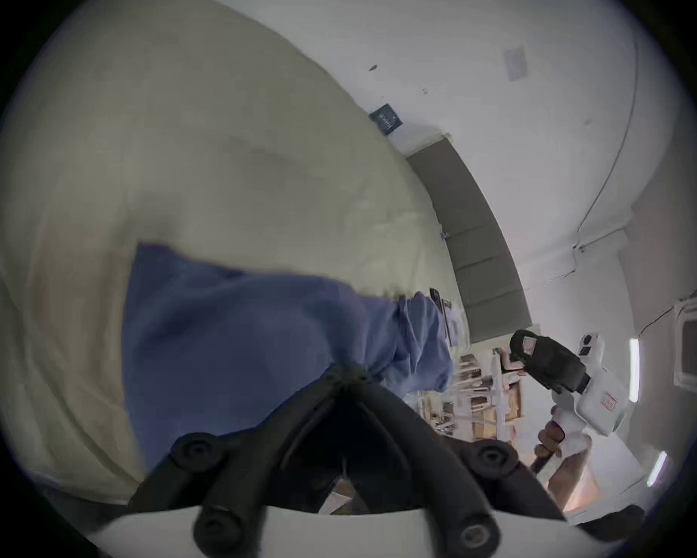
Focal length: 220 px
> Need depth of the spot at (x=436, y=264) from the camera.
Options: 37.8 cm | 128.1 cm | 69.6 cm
69.6 cm
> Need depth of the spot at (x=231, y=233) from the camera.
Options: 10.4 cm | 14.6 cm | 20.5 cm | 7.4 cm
14.6 cm
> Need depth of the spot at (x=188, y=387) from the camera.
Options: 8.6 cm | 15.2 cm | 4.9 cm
8.6 cm
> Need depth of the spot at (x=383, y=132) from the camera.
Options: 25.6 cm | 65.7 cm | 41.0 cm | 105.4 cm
105.4 cm
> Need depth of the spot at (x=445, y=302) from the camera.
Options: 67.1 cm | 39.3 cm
67.1 cm
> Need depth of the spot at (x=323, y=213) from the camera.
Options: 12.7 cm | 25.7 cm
25.7 cm
